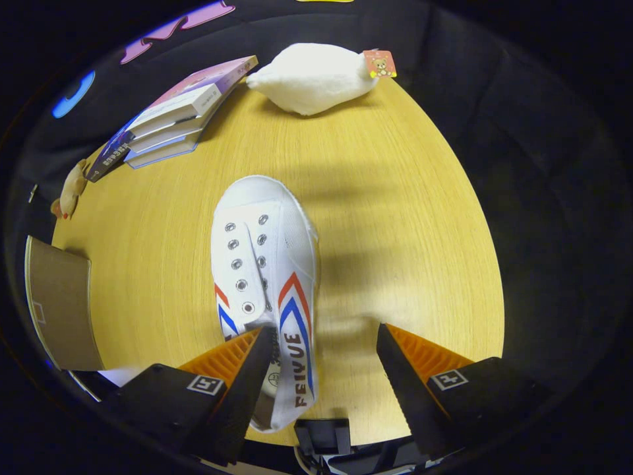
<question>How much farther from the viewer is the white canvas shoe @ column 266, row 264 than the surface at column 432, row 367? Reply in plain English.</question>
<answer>8.6 cm more distance.</answer>
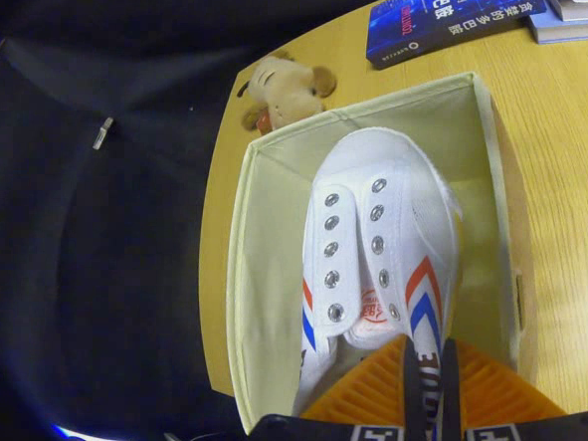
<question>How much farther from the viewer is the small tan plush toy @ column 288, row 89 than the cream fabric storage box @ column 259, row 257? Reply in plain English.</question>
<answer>22.3 cm more distance.</answer>
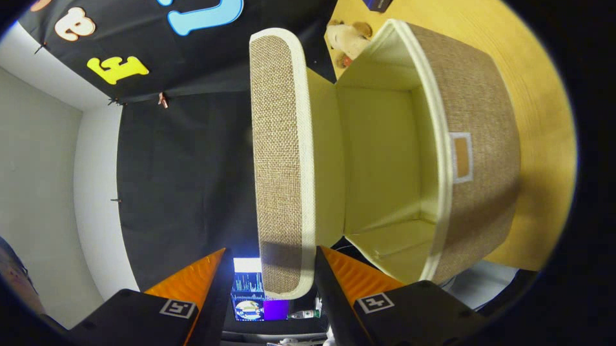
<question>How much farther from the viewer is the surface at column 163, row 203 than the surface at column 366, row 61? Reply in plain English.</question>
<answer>78.8 cm more distance.</answer>
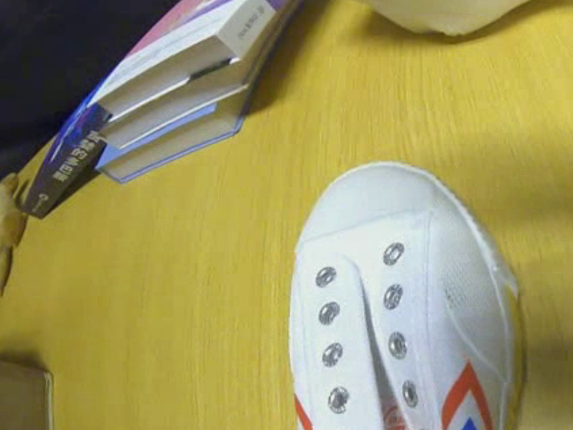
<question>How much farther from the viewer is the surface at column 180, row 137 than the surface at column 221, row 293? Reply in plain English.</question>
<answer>9.7 cm more distance.</answer>
